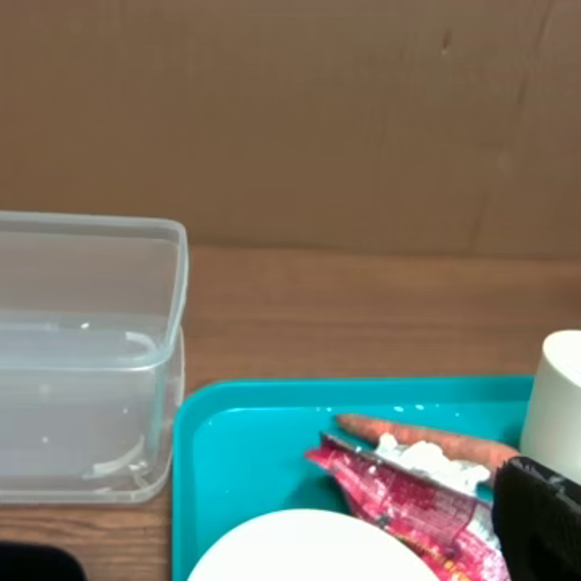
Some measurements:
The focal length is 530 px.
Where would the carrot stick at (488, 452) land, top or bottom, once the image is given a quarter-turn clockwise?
Bottom
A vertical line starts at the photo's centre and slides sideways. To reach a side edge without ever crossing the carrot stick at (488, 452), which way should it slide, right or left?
Left
